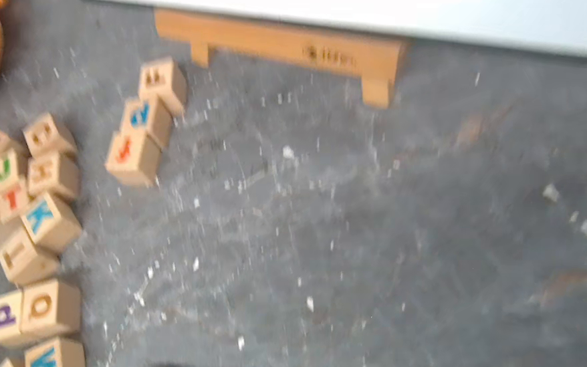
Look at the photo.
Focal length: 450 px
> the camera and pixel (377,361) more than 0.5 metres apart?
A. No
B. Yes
A
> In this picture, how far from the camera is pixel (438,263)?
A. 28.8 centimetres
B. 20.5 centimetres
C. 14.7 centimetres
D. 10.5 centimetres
A
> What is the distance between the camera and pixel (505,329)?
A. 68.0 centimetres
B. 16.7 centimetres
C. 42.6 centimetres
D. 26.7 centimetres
D
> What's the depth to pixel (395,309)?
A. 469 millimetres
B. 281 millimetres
B
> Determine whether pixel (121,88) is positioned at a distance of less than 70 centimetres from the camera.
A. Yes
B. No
A
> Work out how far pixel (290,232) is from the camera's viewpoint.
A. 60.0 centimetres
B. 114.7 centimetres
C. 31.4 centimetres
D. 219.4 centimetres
C
